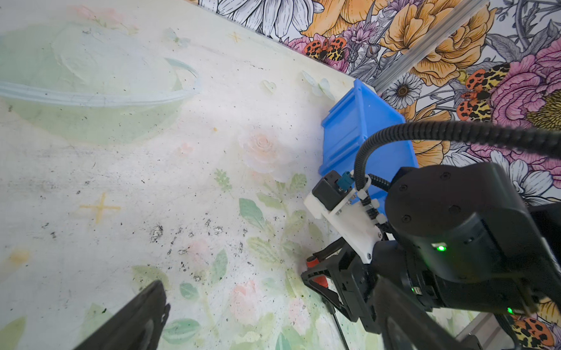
Locate the bin and estimate the distance from the camera (inches). If it isn't there, say "can't see it". [360, 134], 14.1 inches
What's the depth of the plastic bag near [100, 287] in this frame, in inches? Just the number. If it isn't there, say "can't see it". can't see it
